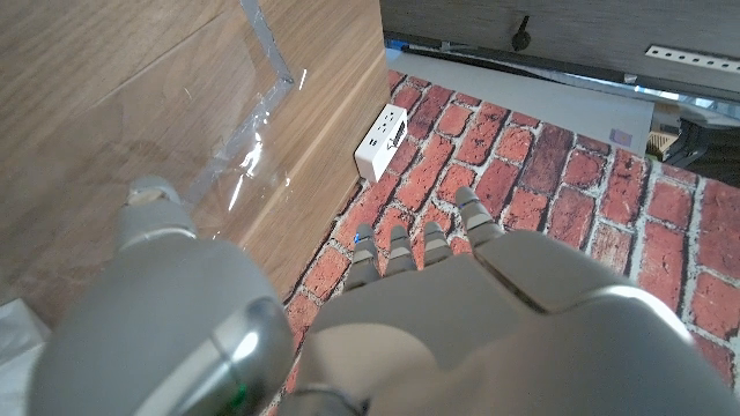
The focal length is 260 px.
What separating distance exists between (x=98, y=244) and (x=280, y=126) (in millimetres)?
206

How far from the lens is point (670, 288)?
40.3 cm

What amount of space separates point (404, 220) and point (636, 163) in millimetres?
459

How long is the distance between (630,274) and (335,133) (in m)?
0.526

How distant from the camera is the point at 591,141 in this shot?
534mm

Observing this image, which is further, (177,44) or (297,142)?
(297,142)

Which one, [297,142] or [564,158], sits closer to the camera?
[297,142]

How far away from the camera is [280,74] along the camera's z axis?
0.302m

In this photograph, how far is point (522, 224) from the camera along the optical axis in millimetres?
477

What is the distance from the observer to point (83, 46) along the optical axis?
6.65 inches

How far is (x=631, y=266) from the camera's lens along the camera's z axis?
0.423m

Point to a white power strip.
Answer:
(382, 133)

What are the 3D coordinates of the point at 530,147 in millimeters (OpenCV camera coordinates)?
(354, -132, 549)

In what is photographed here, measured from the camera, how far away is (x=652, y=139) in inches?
47.59

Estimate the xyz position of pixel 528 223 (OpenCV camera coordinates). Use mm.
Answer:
(304, 15, 476)

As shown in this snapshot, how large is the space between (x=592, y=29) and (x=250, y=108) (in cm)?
165.5

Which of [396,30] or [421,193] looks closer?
[421,193]

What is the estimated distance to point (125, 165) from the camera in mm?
210
